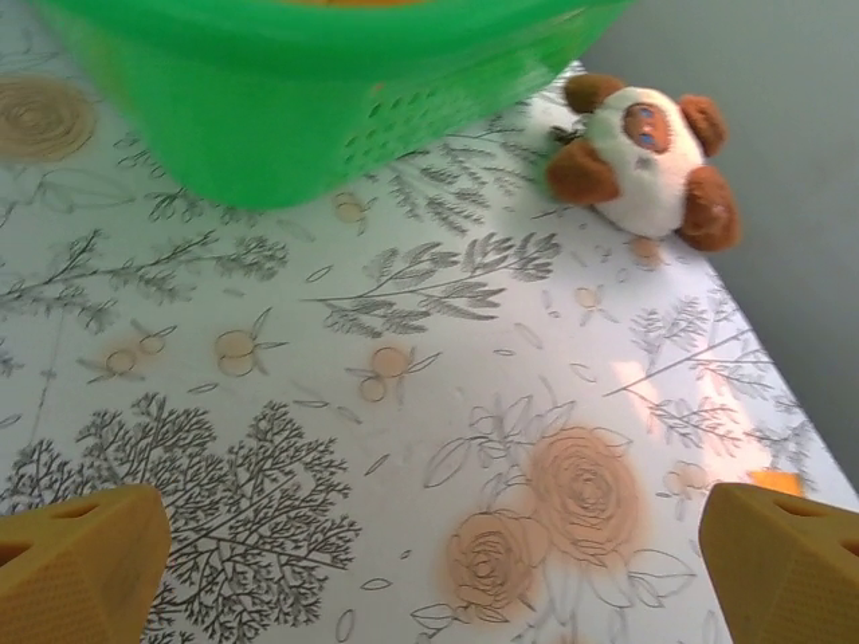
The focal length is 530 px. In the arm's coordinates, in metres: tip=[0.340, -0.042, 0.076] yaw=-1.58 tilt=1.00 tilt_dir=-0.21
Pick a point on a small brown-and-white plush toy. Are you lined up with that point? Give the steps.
Small brown-and-white plush toy: at (646, 145)
Where the gripper would land if lowered vertically: (367, 550)
Offset right in the image ≈ 0.102 m
Offset up in the image ≈ 0.153 m
Image right, in the arm's axes = (cos(yaw), sin(yaw)) = (cos(-1.58), sin(-1.58)) = (-0.009, -1.000)
Image up, in the arm's axes = (-sin(yaw), cos(yaw)) = (1.000, -0.009)
Move = offset right * image right + offset up * image up = 0.102 * (-0.009, -1.000) + 0.153 * (1.000, -0.009) = (0.152, -0.103) m
Target = tip + move = (0.340, -0.042) + (0.152, -0.103) = (0.492, -0.145) m
Distance to move = sqrt(0.152^2 + (-0.103)^2) = 0.184 m
Lined up (within 0.02 m)? 0.184 >= 0.02, so no
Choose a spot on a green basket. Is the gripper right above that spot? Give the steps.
Green basket: at (270, 128)
Where the gripper would land if lowered vertically: (367, 550)
Offset right in the image ≈ -0.041 m
Offset up in the image ≈ 0.089 m
Image right, in the arm's axes = (cos(yaw), sin(yaw)) = (cos(-1.58), sin(-1.58)) = (-0.009, -1.000)
Image up, in the arm's axes = (-sin(yaw), cos(yaw)) = (1.000, -0.009)
Move = offset right * image right + offset up * image up = -0.041 * (-0.009, -1.000) + 0.089 * (1.000, -0.009) = (0.089, 0.040) m
Target = tip + move = (0.340, -0.042) + (0.089, 0.040) = (0.429, -0.002) m
Distance to move = sqrt(0.089^2 + 0.040^2) = 0.098 m
Lined up (within 0.02 m)? 0.098 >= 0.02, so no
